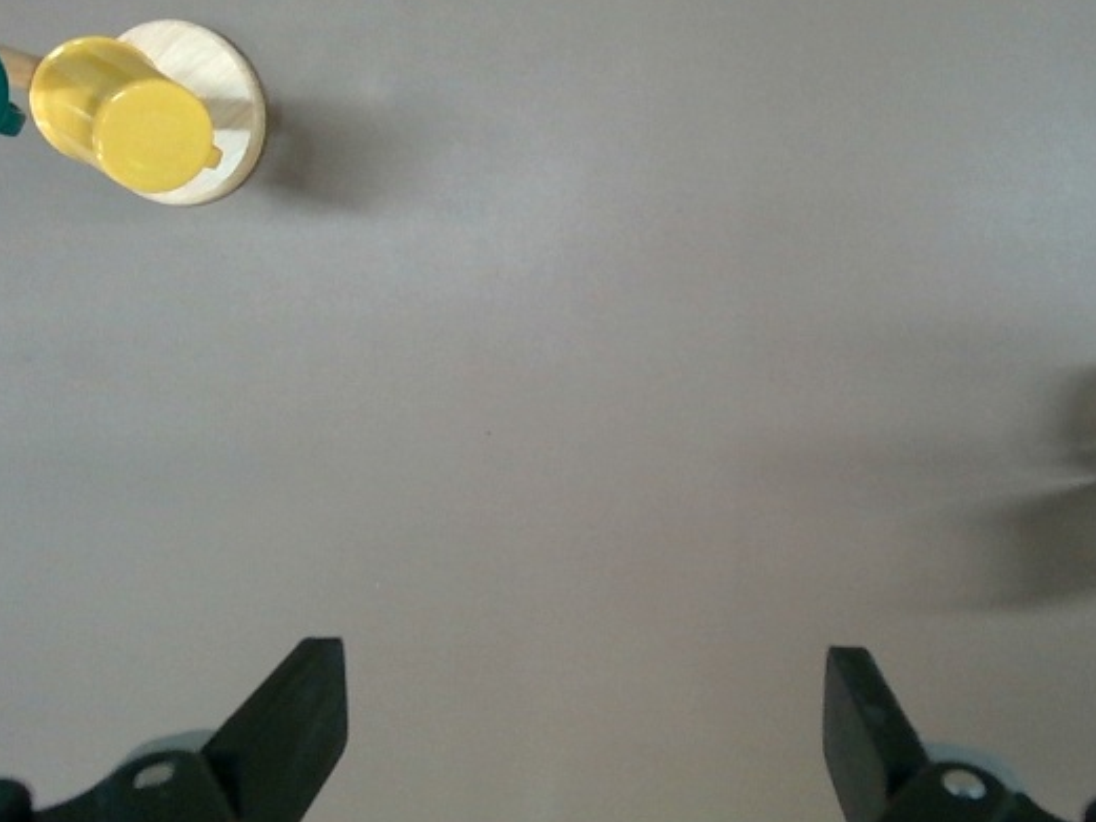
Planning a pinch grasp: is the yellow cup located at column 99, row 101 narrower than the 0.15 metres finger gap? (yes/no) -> Yes.
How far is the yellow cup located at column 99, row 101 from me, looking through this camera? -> 0.45 metres.
